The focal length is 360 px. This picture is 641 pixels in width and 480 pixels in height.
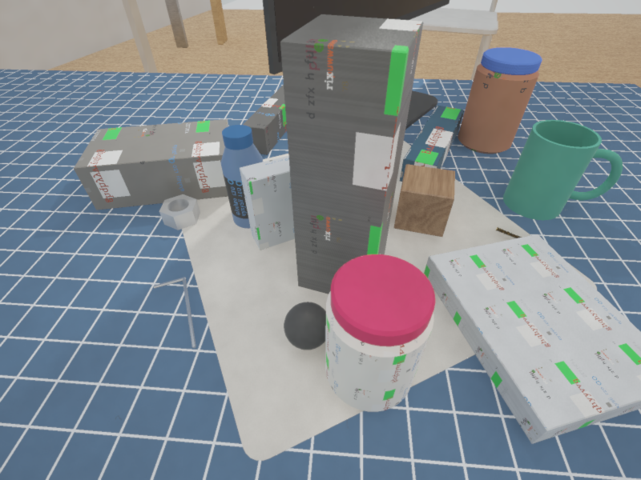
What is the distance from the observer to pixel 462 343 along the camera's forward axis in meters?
0.312

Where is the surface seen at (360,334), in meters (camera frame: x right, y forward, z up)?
(0.023, 0.206, -0.055)

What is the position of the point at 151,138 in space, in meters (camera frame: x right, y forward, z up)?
(-0.218, 0.461, 0.132)

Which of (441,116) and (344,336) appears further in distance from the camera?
(441,116)

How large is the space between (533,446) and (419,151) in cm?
35.3

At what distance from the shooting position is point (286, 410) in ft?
0.890

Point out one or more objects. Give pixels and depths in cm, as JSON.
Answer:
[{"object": "mug", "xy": [556, 169], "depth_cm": 38.9}, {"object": "ball", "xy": [306, 326], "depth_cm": 28.3}, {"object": "box", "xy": [541, 334], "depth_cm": 28.7}]

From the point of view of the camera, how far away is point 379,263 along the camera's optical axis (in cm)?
23.8

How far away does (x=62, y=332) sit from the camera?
32.2 cm

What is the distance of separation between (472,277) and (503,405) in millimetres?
109

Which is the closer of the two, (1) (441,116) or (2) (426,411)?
(2) (426,411)

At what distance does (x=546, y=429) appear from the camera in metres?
0.236

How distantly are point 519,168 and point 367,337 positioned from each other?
33.5 cm

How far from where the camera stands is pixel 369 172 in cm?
24.5

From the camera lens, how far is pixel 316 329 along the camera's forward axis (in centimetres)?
28.4

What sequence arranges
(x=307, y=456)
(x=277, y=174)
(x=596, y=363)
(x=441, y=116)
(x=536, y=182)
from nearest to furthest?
(x=307, y=456) → (x=596, y=363) → (x=277, y=174) → (x=536, y=182) → (x=441, y=116)

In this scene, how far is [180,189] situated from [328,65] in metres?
0.306

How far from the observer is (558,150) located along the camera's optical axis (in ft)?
1.236
